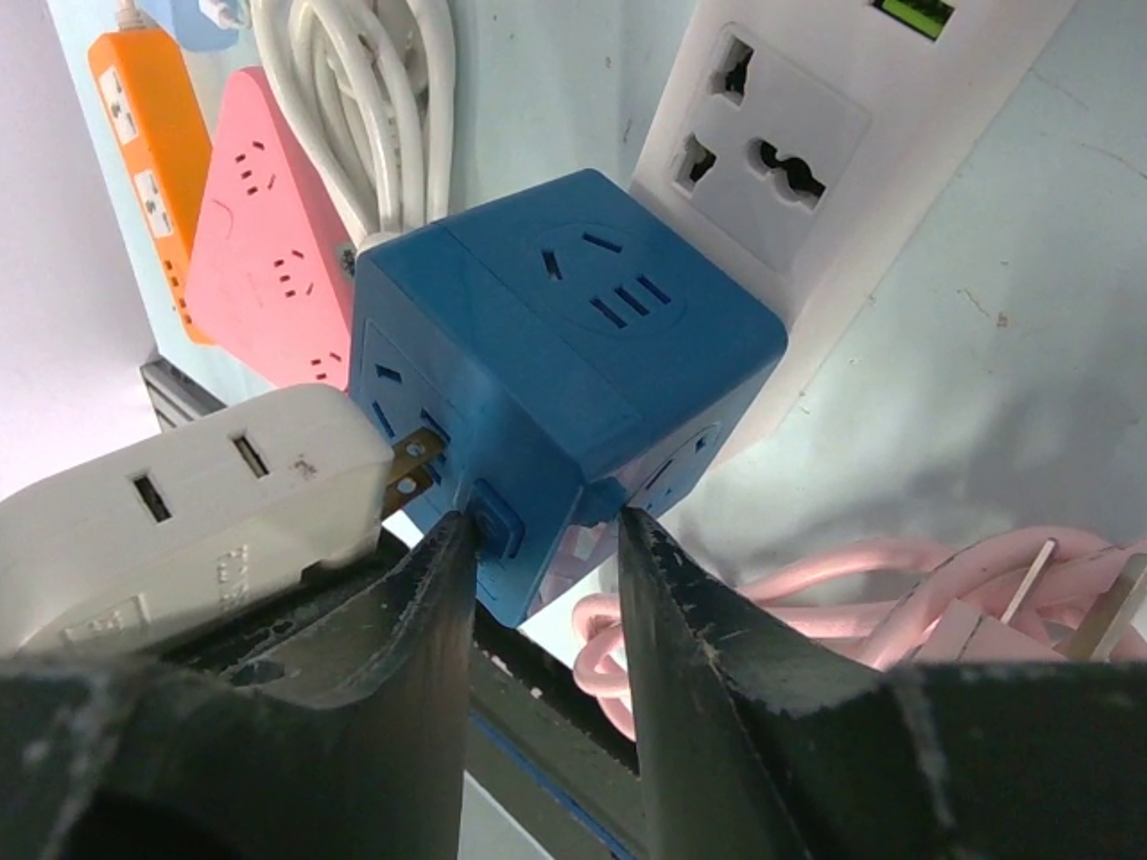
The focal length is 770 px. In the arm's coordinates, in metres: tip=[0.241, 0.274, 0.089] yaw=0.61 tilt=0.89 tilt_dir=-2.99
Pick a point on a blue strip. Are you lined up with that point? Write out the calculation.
Blue strip: at (500, 742)
Spot straight below the gripper: (747, 415)
Offset right in the picture ≈ -0.127 m
Offset up in the picture ≈ -0.255 m
Picture right, in the arm's axes = (cos(yaw), sin(yaw)) = (cos(0.61), sin(0.61)) = (0.820, 0.573)
Picture up, in the arm's axes = (-sin(yaw), cos(yaw)) = (-0.573, 0.820)
Move = offset right * picture right + offset up * picture up = -0.127 * (0.820, 0.573) + (-0.255) * (-0.573, 0.820) = (0.042, -0.282) m
New position = tip + move = (0.241, 0.274) + (0.042, -0.282) = (0.283, -0.008) m
Length of the move = sqrt(0.042^2 + (-0.282)^2) = 0.285 m
Lined up (within 0.02 m)? 0.285 >= 0.02, so no
